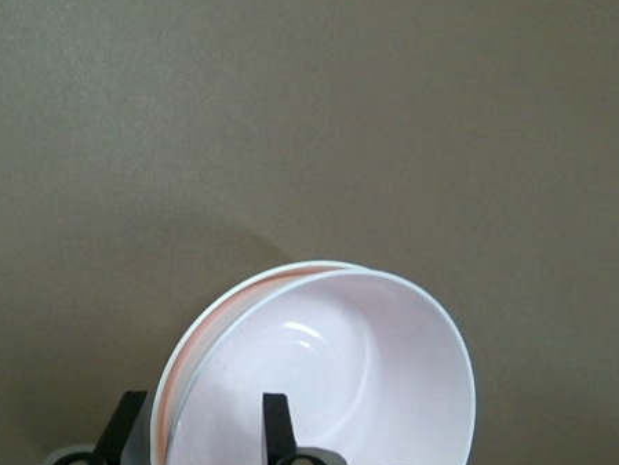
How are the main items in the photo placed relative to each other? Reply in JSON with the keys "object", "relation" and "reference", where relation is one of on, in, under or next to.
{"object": "white bowl", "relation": "in", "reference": "another bowl"}
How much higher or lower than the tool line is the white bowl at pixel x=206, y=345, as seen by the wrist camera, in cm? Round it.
Up by 2 cm.
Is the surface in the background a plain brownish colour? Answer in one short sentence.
Yes, the background surface is a plain grey-brown.
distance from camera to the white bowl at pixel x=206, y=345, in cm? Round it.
18 cm.
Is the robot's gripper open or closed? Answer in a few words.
It looks open.
